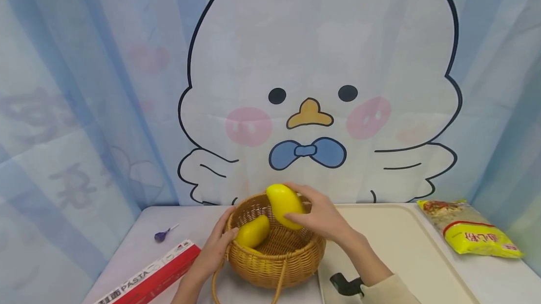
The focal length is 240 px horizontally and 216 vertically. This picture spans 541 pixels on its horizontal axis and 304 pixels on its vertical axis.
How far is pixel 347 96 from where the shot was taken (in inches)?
21.47

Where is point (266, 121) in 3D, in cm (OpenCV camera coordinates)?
(-1.0, -8.1, 57.9)

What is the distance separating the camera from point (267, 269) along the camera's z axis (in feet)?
1.48

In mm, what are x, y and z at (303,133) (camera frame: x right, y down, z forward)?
(86, -54, 633)

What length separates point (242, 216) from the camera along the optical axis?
627 mm

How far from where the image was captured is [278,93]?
54.2cm

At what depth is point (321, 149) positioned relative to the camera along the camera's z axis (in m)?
0.66

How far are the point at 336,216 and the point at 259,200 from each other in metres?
0.25

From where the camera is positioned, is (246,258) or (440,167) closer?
(246,258)

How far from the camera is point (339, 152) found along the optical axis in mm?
635

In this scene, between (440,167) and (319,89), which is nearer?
(319,89)

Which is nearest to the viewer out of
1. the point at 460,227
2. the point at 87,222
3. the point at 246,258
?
the point at 246,258

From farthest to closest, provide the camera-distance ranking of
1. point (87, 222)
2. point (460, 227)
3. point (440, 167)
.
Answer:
point (440, 167)
point (460, 227)
point (87, 222)

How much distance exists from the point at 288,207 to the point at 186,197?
384 mm

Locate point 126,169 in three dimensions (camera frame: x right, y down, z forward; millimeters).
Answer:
(-419, 55, 667)

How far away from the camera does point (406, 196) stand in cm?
73.7

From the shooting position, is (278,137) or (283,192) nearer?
(283,192)

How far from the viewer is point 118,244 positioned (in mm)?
621

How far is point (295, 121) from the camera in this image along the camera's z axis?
23.82 inches

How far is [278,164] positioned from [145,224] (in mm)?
436

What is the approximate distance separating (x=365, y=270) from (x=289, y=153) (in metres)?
0.35

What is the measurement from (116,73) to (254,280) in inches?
22.75

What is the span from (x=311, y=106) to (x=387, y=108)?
0.594ft
